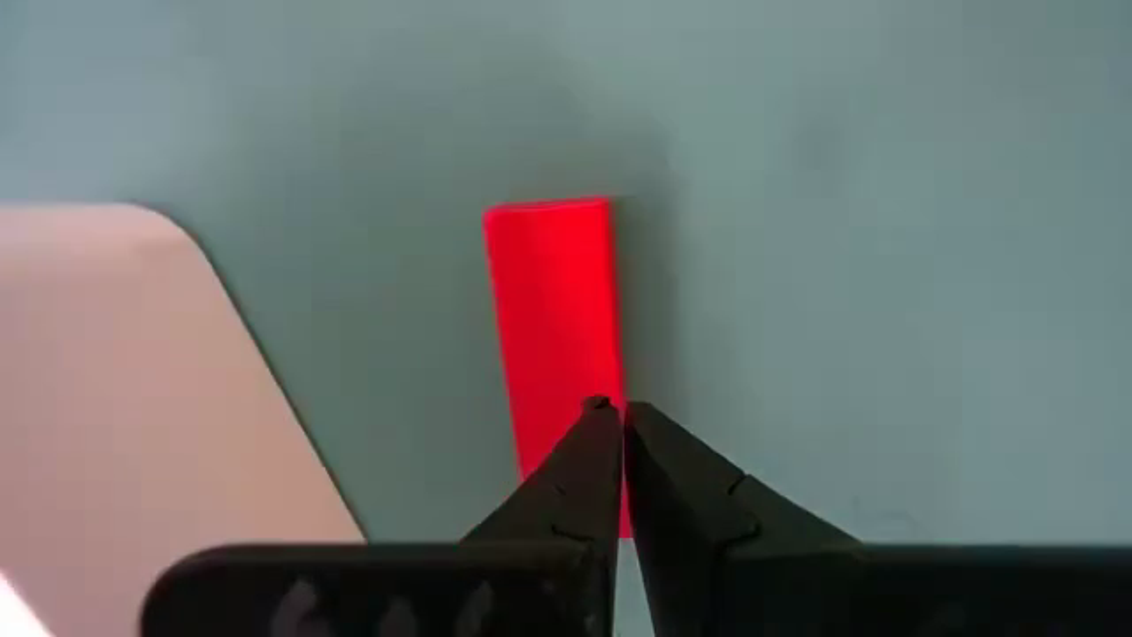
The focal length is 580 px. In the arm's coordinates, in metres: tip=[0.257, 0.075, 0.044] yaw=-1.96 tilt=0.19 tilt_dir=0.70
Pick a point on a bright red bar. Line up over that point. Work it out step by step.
Bright red bar: pixel (552, 356)
Going straight down, the gripper lands at: (634, 371)
Offset right in the picture ≈ -0.017 m
Offset up in the picture ≈ 0.007 m
Picture right, in the arm's axes = (cos(yaw), sin(yaw)) = (cos(-1.96), sin(-1.96)) = (-0.379, -0.925)
Picture up, in the arm's axes = (-sin(yaw), cos(yaw)) = (0.925, -0.379)
Move = offset right · picture right + offset up · picture up = -0.017 · (-0.379, -0.925) + 0.007 · (0.925, -0.379) = (0.013, 0.013) m
New position = tip + move = (0.257, 0.075) + (0.013, 0.013) = (0.270, 0.088) m
Length of the move = √(0.013² + 0.013²) = 0.018 m
Lined up before the move (within 0.02 m)? 0.018 < 0.02, so yes
